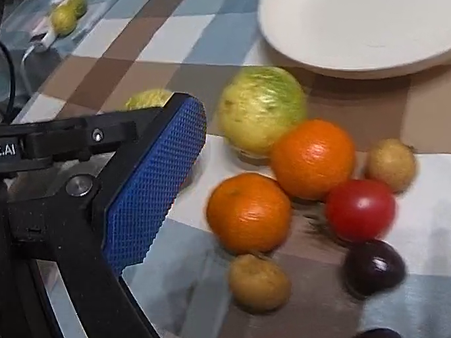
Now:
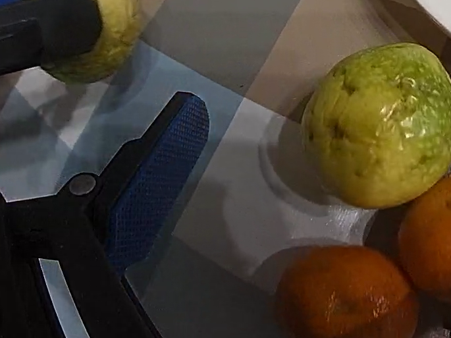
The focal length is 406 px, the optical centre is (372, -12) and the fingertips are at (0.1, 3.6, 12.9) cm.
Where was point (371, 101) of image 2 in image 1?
[239, 85]
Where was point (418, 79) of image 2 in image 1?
[264, 74]
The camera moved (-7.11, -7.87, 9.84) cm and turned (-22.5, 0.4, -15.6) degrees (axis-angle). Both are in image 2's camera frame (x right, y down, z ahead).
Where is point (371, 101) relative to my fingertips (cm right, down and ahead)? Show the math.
Same point in image 1: (239, 85)
Lens distortion: large, but it has little effect on this depth
Corrected for the turn = (239, 85) rotated by (22.5, -0.4, 15.6) degrees = (236, -115)
Disparity in y = -115 - 101 = -216 px
Pixels from centre = -115 - (-12) = -103 px
Depth = (focal length × move down - pixels from centre × move ahead) / disparity = (406 × (-7.87) - (-103) × 9.84) / (-216) = (-3195.22 - (-1013.52)) / (-216) = -2181.7 / (-216) = 10.1 cm
Right of the camera = (x - centre x) × depth / focal length = (371 - 372) × 10.1 / 406 = 0.0 cm
Down from the camera = (y - centre y) × depth / focal length = (101 - (-12)) × 10.1 / 406 = 2.8 cm
From the fingertips = (right, down, depth) - fingertips = (0.0, 2.8, 10.1) - (0.1, 3.6, 12.9) = (-0.1, -0.8, -2.8) cm
Between the fingers? maybe
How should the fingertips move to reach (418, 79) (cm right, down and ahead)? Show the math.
Same point in image 1: (264, 74)
Lens distortion: small
Corrected for the turn = (264, 74) rotated by (22.5, -0.4, 15.6) degrees = (263, -119)
Disparity in y = -119 - 79 = -198 px
Pixels from centre = -119 - (-12) = -107 px
Depth = (focal length × move down - pixels from centre × move ahead) / disparity = (406 × (-7.87) - (-107) × 9.84) / (-198) = (-3195.22 - (-1052.88)) / (-198) = -2142.34 / (-198) = 10.8 cm
Right of the camera = (x - centre x) × depth / focal length = (418 - 372) × 10.8 / 406 = 1.2 cm
Down from the camera = (y - centre y) × depth / focal length = (79 - (-12)) × 10.8 / 406 = 2.4 cm
From the fingertips = (right, down, depth) - fingertips = (1.2, 2.4, 10.8) - (0.1, 3.6, 12.9) = (1.1, -1.2, -2.1) cm
Between the fingers? maybe
